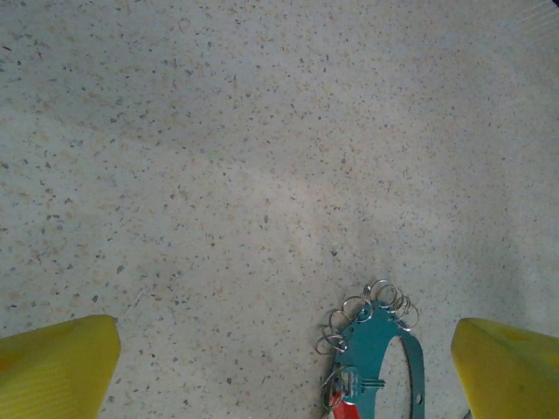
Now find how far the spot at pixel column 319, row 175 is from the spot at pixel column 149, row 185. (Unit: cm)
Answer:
~12.3 cm
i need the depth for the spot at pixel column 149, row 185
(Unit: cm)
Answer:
~19.5 cm
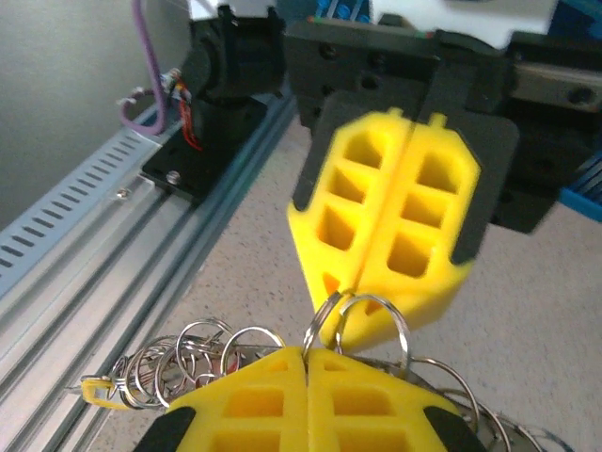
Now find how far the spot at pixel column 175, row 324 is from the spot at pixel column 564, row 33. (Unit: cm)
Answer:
~64.5 cm
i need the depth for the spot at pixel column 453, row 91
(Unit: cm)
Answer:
~9.9 cm
